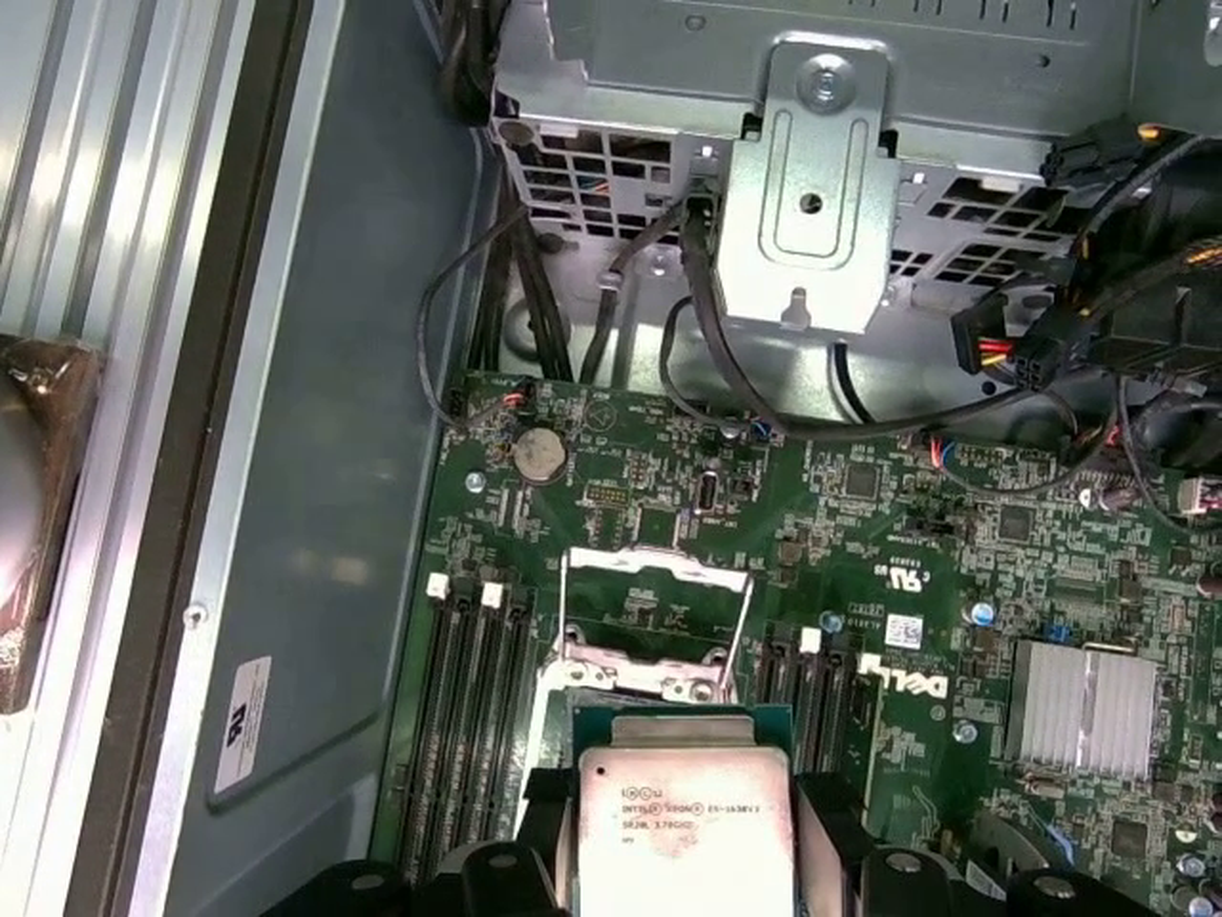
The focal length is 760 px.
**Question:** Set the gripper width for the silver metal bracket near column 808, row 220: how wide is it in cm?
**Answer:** 4.8 cm

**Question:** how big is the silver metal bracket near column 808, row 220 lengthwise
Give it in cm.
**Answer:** 8.5 cm

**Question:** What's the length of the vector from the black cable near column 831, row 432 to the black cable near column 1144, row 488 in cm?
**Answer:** 11.5 cm

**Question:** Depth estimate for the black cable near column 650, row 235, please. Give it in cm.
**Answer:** 28.9 cm

